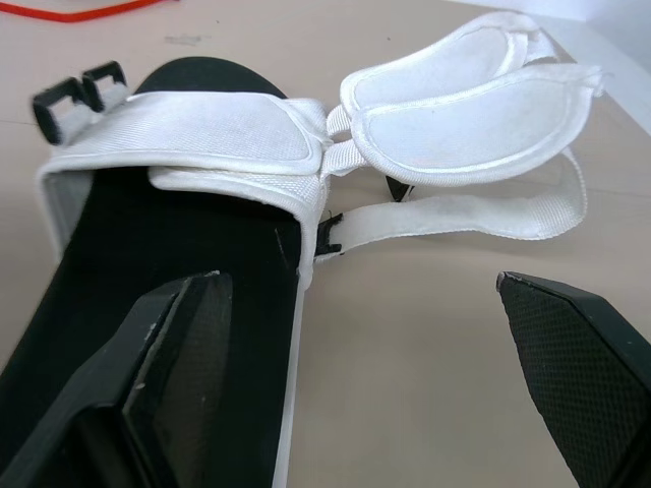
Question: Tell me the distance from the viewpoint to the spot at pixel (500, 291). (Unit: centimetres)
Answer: 10.2cm

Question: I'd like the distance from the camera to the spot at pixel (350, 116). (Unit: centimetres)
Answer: 16.6cm

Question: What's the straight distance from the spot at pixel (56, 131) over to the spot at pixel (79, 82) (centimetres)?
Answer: 2.1cm

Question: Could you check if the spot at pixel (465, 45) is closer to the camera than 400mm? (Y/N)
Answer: Y

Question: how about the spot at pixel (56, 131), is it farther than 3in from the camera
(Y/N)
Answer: Y

